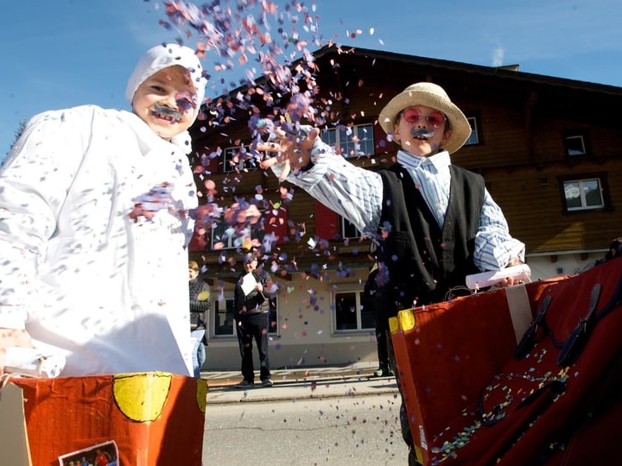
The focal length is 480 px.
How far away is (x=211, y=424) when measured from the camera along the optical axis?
555 cm

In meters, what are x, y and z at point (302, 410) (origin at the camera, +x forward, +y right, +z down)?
(6.02, -0.09, 2.22)

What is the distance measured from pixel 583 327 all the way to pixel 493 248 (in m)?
0.87

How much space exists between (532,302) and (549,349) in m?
0.36

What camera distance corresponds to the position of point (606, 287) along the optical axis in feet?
4.61

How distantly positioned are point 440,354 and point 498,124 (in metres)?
16.5

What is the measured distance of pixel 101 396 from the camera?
1139 mm

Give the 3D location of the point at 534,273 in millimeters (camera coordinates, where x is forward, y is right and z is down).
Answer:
(15539, 7397, 1327)

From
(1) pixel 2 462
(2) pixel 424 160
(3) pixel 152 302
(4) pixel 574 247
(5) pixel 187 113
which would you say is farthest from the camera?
(4) pixel 574 247

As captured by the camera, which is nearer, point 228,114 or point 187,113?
point 187,113

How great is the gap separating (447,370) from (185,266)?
1.04 meters

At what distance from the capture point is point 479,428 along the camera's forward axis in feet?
5.05

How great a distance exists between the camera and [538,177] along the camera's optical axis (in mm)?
15850

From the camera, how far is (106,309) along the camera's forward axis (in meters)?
1.46

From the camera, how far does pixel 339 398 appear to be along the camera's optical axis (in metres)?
6.71

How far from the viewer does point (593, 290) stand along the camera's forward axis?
4.74 ft

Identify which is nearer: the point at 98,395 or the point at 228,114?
the point at 98,395

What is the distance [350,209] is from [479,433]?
3.80 feet

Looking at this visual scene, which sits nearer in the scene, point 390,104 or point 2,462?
point 2,462

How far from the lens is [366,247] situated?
616 inches

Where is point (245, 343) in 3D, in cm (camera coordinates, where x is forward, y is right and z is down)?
(822, -109, 188)

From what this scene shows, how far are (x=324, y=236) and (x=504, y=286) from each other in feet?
45.8

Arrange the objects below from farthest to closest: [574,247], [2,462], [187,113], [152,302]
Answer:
1. [574,247]
2. [187,113]
3. [152,302]
4. [2,462]
